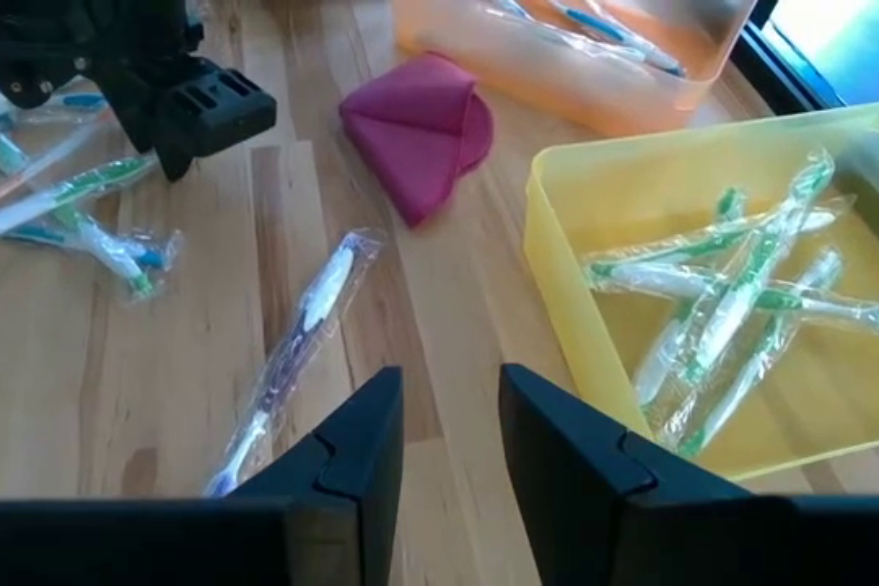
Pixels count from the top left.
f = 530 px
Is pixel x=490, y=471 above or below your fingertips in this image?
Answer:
below
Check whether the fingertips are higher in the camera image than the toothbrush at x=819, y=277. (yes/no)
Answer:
no
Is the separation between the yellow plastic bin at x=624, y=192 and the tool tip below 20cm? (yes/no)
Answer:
no
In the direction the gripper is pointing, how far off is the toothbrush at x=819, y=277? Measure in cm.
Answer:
20.4cm
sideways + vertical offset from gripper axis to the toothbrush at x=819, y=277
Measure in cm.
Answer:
right 23.9cm, down 4.8cm
